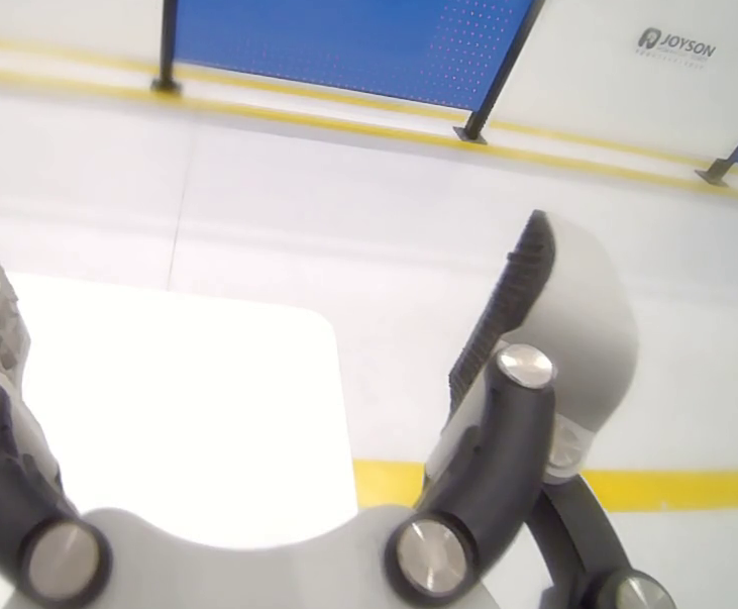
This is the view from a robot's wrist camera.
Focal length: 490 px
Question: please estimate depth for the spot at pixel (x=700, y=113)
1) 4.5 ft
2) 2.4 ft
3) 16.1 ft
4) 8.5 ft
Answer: 4

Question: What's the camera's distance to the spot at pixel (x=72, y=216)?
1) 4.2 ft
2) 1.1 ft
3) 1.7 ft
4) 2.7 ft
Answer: 1

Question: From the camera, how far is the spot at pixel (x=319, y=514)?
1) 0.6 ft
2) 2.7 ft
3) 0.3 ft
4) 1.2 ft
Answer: 4

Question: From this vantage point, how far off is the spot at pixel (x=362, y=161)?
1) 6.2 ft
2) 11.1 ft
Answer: 1

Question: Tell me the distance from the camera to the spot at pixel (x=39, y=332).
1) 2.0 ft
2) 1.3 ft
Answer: 2

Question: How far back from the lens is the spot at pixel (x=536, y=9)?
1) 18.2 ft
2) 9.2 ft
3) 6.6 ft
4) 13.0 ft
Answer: 3

